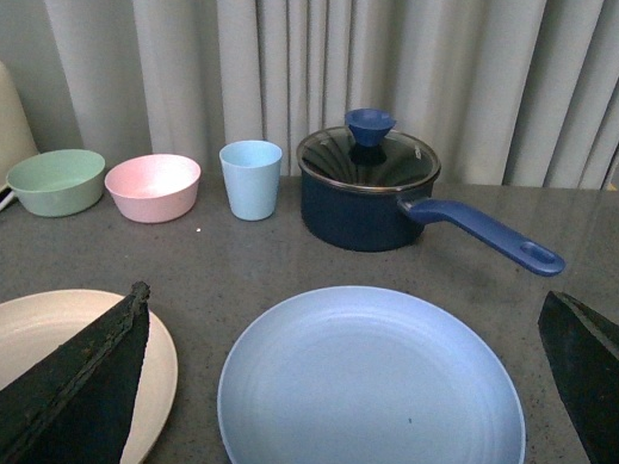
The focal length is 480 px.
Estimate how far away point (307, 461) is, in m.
0.33
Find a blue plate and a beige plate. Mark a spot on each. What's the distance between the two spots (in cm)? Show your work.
Blue plate: at (371, 390), depth: about 38.2 cm
Beige plate: at (2, 329), depth: about 41.6 cm
Gap in the image plane: about 32.3 cm
Depth gap = 41.6 - 38.2 = 3.4 cm
Total distance = sqrt(gap in the image plane^2 + depth gap^2) = sqrt(32.3^2 + 3.4^2) = 32.5 cm
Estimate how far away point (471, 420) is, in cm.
35.7
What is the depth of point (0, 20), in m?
0.64
